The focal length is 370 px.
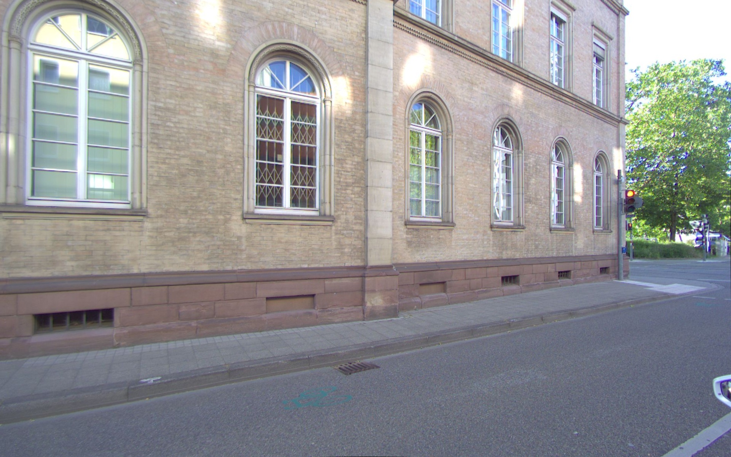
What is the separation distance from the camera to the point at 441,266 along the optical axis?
8436mm

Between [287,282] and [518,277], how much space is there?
6.93 meters

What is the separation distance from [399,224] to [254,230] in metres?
3.05

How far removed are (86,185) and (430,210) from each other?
21.5ft

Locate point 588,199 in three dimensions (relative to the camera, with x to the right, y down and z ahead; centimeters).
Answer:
(778, -109, 1326)

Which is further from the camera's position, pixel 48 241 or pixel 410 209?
pixel 410 209

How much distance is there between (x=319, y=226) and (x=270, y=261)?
1.02 m

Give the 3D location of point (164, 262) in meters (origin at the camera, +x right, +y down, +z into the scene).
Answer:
(-2.96, 0.44, 5.44)

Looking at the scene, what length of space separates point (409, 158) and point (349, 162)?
91.9 inches

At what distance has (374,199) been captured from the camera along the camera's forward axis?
23.0 ft

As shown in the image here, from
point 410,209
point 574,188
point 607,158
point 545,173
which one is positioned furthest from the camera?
point 607,158

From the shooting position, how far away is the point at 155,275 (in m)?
5.34

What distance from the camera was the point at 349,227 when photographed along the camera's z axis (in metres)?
6.84

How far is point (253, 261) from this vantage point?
19.8 ft

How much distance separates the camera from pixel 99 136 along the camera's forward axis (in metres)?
5.69

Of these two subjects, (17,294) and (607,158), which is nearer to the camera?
(17,294)

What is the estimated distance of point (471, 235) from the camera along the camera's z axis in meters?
9.26

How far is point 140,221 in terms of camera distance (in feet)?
17.4

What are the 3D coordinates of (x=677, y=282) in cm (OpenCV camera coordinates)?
(1076, 171, 1307)

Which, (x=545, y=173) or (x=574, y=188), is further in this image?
(x=574, y=188)

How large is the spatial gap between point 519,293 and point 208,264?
7.52m

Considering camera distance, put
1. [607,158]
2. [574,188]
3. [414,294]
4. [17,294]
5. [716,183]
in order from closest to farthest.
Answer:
1. [17,294]
2. [414,294]
3. [574,188]
4. [607,158]
5. [716,183]

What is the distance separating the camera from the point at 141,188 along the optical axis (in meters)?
5.29
